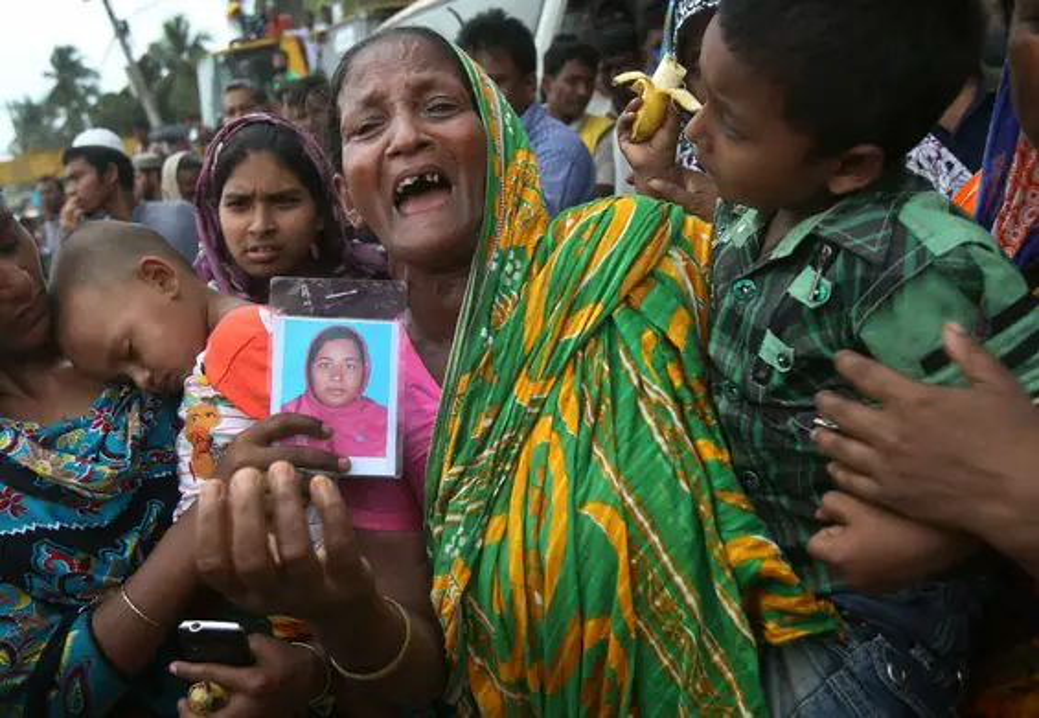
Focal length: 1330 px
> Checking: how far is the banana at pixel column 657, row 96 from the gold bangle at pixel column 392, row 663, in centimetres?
Estimated: 52.6 cm.
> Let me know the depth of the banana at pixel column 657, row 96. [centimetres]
Approximately 112.9 cm.
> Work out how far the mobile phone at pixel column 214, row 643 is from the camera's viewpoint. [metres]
Maybe 0.931 m.
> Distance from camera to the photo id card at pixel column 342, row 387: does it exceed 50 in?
No.
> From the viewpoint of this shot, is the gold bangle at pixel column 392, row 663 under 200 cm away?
Yes.
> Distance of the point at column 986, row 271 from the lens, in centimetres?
I'd estimate 79.8 cm.
